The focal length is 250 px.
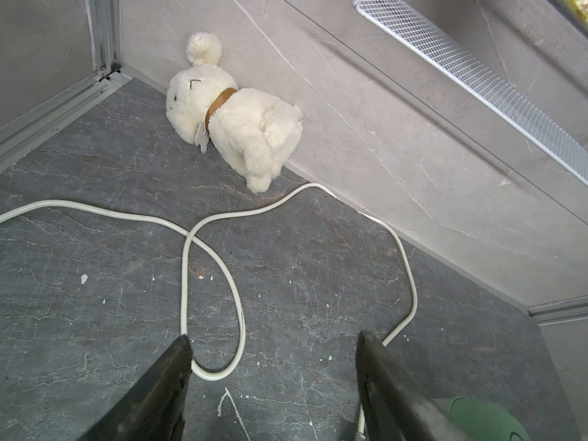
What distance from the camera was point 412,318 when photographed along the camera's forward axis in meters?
0.486

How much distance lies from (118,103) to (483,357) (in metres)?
0.823

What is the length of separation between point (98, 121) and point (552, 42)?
640 mm

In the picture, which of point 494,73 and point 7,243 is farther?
point 494,73

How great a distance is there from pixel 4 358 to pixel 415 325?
1.845 ft

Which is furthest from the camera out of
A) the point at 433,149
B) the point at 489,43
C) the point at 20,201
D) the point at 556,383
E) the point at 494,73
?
the point at 556,383

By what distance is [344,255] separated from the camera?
0.478 m

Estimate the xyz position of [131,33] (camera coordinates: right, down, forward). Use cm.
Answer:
(-30.4, -32.6, 42.5)

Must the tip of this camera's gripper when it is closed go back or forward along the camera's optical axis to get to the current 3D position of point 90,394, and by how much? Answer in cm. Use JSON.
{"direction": "forward", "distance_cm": 13.3}

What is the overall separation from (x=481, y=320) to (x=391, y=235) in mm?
261

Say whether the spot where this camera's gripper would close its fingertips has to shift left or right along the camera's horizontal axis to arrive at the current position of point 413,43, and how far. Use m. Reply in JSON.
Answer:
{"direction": "right", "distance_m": 0.130}

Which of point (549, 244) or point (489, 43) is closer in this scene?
point (489, 43)

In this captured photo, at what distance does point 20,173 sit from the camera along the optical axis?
0.914ft

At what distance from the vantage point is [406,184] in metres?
0.534

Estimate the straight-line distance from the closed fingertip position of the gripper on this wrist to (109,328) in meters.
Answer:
0.261

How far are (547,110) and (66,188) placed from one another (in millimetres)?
682

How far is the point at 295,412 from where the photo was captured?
1.032 feet

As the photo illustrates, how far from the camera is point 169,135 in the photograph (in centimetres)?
41.5

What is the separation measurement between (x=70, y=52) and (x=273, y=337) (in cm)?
55.2

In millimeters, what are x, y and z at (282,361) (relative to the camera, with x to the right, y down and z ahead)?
(-18, 174, 334)

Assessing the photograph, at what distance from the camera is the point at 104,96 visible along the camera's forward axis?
395mm

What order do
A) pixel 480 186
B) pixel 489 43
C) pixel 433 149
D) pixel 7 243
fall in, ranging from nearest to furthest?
1. pixel 7 243
2. pixel 489 43
3. pixel 433 149
4. pixel 480 186

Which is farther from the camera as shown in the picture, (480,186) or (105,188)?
(480,186)

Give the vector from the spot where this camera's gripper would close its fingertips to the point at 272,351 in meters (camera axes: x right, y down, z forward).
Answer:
(-0.023, 0.117, 0.237)

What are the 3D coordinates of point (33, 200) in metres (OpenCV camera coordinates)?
(-0.316, -0.022, 0.273)

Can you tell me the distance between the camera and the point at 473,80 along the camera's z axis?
0.290m

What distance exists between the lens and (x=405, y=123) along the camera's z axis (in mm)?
445
